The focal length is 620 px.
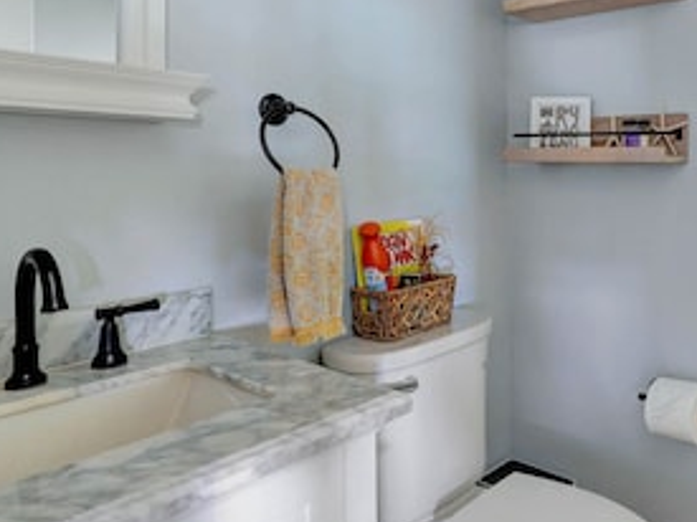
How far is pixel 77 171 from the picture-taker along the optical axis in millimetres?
1206

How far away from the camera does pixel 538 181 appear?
1.77m

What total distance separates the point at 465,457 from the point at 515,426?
50 centimetres

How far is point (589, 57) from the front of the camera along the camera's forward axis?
5.23ft

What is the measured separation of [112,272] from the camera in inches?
49.2

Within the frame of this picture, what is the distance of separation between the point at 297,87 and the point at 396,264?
45cm

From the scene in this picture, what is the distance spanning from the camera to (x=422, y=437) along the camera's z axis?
1379mm

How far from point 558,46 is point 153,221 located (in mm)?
1150

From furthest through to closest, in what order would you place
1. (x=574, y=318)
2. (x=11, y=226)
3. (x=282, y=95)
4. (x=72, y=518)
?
(x=574, y=318) > (x=282, y=95) > (x=11, y=226) > (x=72, y=518)

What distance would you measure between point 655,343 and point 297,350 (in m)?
0.90

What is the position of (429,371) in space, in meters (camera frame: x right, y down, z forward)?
(0.19, 0.24, 1.39)

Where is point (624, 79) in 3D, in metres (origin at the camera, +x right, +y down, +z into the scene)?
(0.74, -0.49, 1.52)

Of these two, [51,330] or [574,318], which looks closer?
[51,330]

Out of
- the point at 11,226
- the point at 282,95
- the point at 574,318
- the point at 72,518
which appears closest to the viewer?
the point at 72,518

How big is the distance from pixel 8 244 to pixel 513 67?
132cm

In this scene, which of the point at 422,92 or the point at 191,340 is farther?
the point at 422,92

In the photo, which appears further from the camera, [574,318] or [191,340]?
[574,318]

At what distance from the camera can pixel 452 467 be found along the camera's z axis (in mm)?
1450

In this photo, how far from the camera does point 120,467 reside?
2.66ft

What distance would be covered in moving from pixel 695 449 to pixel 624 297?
1.38 feet

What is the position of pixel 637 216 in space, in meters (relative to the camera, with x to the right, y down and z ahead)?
(0.77, -0.11, 1.53)

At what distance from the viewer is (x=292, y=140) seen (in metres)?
1.44

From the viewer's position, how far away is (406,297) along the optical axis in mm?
1397
